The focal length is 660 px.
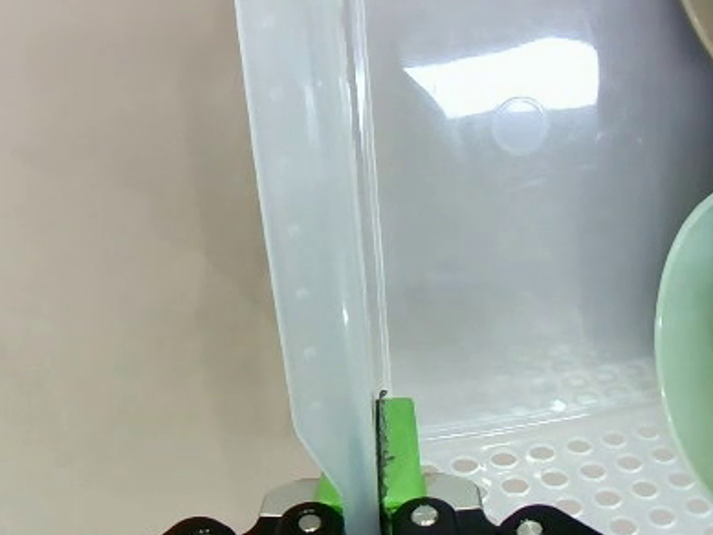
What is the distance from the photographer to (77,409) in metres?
0.197

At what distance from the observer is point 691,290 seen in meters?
0.178

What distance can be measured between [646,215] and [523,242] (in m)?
0.044

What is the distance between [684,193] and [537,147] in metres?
0.057

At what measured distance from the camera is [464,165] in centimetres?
18.7

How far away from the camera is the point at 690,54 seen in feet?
0.599

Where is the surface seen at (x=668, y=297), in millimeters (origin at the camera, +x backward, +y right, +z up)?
(-181, 92, -9)

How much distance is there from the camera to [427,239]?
19.4cm

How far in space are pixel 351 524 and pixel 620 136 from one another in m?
0.142

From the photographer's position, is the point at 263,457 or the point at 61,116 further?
the point at 263,457

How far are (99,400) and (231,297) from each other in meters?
0.056

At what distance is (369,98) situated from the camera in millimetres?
176

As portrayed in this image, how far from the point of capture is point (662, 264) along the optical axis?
0.206 m

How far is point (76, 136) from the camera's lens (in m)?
0.168

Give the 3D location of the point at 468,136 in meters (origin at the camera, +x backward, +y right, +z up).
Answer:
(-0.184, 0.032, 0.037)

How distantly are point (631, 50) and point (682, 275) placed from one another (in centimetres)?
6.7

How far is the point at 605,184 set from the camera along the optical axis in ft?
0.638

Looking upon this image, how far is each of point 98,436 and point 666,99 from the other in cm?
21.0

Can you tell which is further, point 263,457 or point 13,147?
point 263,457

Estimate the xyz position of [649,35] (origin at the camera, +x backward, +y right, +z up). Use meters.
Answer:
(-0.176, 0.088, 0.068)
